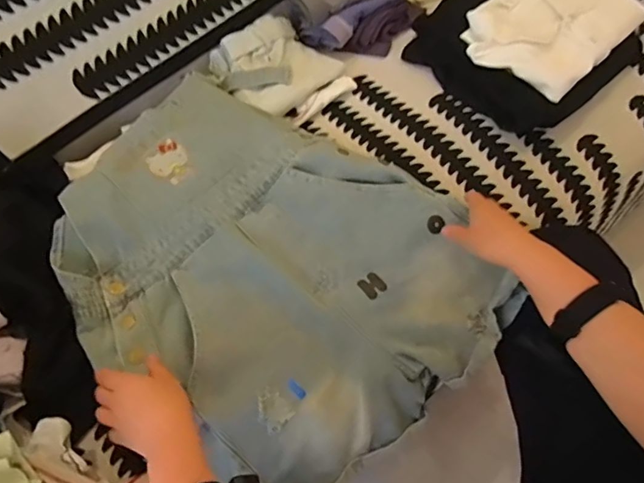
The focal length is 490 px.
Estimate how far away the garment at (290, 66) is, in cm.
74.0
